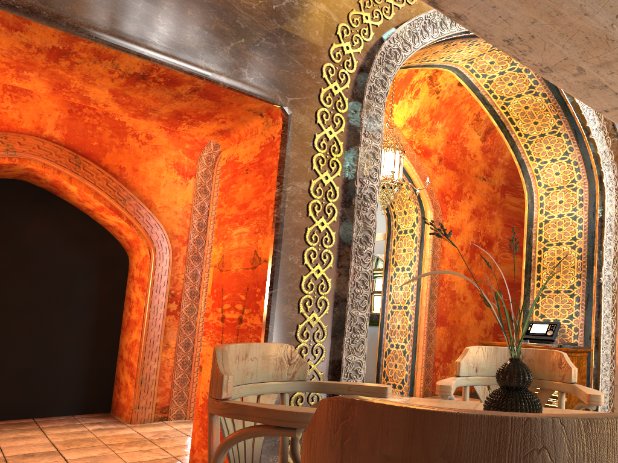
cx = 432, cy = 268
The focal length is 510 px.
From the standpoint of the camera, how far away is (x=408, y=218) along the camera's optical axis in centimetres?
927

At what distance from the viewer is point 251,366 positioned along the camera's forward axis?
211cm

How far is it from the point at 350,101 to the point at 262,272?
1.47 m

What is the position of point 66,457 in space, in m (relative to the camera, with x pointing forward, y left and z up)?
(4.33, 3.06, -1.60)

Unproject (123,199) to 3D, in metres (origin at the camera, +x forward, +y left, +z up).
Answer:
(5.66, 3.42, 0.76)

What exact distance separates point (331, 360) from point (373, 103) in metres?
1.97

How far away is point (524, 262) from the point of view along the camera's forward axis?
7.33m

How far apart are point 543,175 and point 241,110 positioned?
4.52 metres

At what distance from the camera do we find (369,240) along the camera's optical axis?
3.90 m

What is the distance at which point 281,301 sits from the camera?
3509 millimetres

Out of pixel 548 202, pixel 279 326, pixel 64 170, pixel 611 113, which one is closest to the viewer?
pixel 611 113

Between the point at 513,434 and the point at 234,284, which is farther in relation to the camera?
the point at 234,284

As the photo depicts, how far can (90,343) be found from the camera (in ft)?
20.1

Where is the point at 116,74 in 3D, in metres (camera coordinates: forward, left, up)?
(3.18, 1.98, 1.20)

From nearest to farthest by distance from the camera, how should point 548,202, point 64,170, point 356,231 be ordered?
point 356,231 → point 64,170 → point 548,202

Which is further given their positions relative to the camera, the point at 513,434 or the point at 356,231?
the point at 356,231

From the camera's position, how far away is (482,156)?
32.4 feet

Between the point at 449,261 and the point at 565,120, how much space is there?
11.8 ft

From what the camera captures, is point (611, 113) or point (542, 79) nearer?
point (611, 113)

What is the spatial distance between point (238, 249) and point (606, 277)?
4.52 metres

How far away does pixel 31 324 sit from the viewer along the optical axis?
5732mm

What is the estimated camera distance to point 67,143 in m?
5.34

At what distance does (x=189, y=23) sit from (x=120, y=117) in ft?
10.6
